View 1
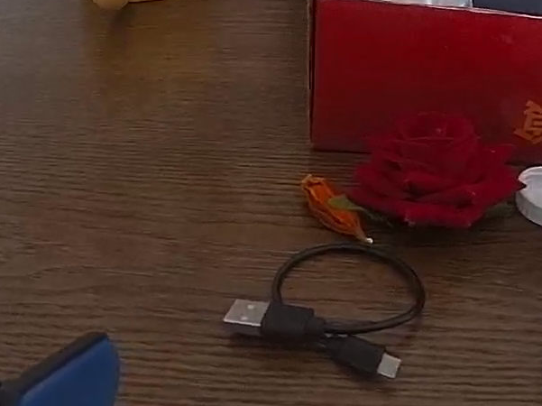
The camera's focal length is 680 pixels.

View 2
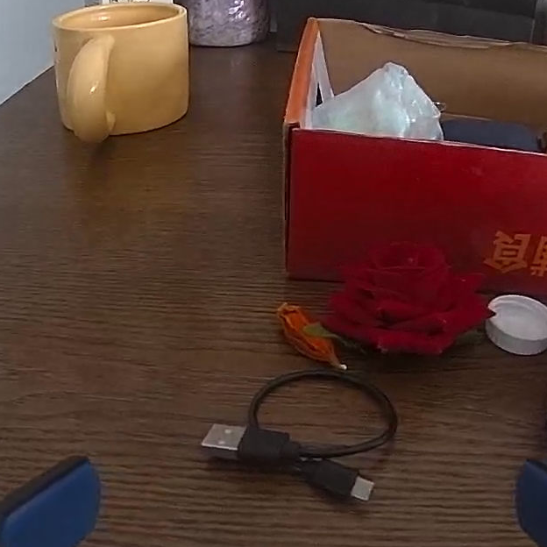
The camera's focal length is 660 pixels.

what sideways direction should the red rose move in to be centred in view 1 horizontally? Left.
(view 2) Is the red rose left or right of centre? Right.
